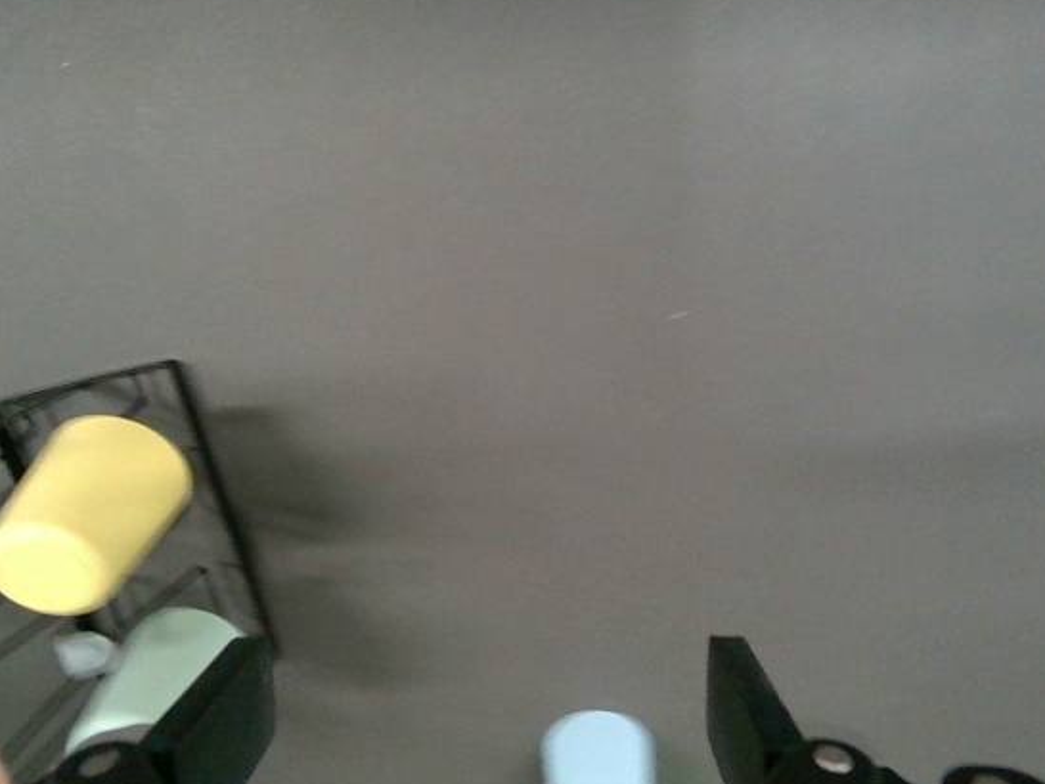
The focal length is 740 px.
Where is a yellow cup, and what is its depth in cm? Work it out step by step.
Position in the image: (108, 484)
Opposite edges: (23, 605), (148, 429)
Span in pixels = sqrt((148 - 23)**2 + (605 - 429)**2) = 216 px
Physical span ~ 10.5 cm
Depth = focal length * physical span / span in pixels = 740 * 10.5 / 216 = 36.0 cm
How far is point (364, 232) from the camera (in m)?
0.452
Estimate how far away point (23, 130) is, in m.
0.439
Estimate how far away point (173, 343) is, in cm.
47.5
